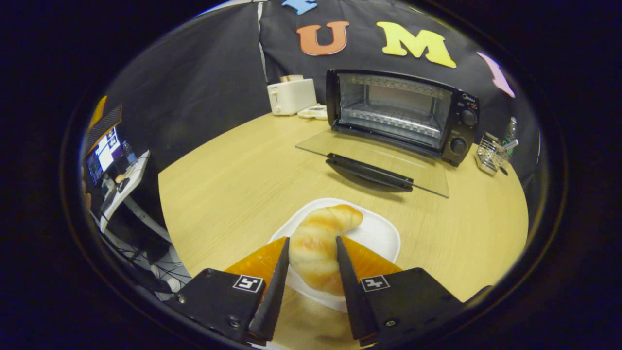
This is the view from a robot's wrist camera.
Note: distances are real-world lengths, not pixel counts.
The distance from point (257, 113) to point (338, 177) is 0.70 meters.
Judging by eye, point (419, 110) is 0.39 meters from the camera.
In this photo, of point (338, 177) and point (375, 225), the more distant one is point (338, 177).
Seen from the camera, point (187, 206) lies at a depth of 0.24 meters.
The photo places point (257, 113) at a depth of 0.73 meters.
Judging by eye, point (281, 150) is 0.36 meters from the camera.
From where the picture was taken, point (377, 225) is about 0.18 meters away.
